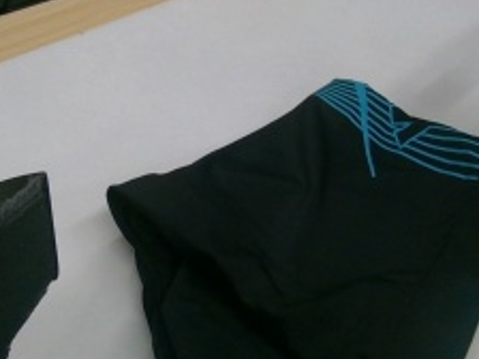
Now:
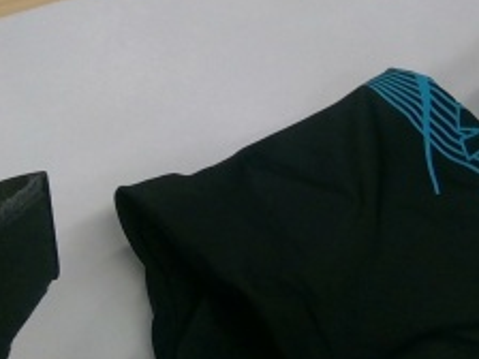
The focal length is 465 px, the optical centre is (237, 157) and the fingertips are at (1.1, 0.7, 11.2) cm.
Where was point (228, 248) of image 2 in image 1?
[198, 224]
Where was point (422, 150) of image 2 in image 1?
[361, 143]
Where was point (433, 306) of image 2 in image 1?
[364, 259]
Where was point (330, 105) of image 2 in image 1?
[286, 113]
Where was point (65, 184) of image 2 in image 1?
[65, 192]
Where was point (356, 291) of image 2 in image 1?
[302, 252]
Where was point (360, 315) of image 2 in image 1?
[305, 268]
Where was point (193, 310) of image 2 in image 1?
[173, 276]
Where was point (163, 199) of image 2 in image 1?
[146, 193]
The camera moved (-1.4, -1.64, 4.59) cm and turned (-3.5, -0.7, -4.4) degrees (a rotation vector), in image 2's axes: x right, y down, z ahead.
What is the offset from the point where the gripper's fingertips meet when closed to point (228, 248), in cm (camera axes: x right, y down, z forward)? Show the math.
Match in image 1: (198, 224)
Lens distortion: small
Corrected for the turn = (198, 224) rotated by (3.5, 0.7, 4.4) degrees = (200, 192)
Shift in y = 192 − 248 = -56 px
Pixels from centre = 192 − 157 = 35 px
Depth = (focal length × move down − pixels from centre × move ahead) ÷ shift = (465 × (-1.64) − 35 × 4.59) ÷ (-56) = (-762.6 − 160.65) ÷ (-56) = -923.25 ÷ (-56) = 16.5 cm
Right of the camera = (x − centre x) × depth ÷ focal length = (228 − 237) × 16.5 ÷ 465 = -0.3 cm
Down from the camera = (y − centre y) × depth ÷ focal length = (248 − 157) × 16.5 ÷ 465 = 3.2 cm
Offset = (right, down, depth) − fingertips = (-0.3, 3.2, 16.5) − (1.1, 0.7, 11.2) = (-1.4, 2.5, 5.3) cm
Between the fingers? no
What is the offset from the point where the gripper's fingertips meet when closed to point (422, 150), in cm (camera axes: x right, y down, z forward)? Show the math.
Match in image 1: (361, 143)
Lens distortion: small
Corrected for the turn = (361, 143) rotated by (3.5, 0.7, 4.4) degrees = (369, 124)
Shift in x = 369 − 422 = -53 px
Pixels from centre = 369 − 237 = 132 px
Depth = (focal length × move right − pixels from centre × move ahead) ÷ shift = (465 × (-1.4) − 132 × 4.59) ÷ (-53) = (-651 − 605.88) ÷ (-53) = -1256.88 ÷ (-53) = 23.7 cm
Right of the camera = (x − centre x) × depth ÷ focal length = (422 − 237) × 23.7 ÷ 465 = 9.4 cm
Down from the camera = (y − centre y) × depth ÷ focal length = (150 − 157) × 23.7 ÷ 465 = -0.4 cm
Offset = (right, down, depth) − fingertips = (9.4, -0.4, 23.7) − (1.1, 0.7, 11.2) = (8.3, -1.1, 12.5) cm
Between the fingers? no
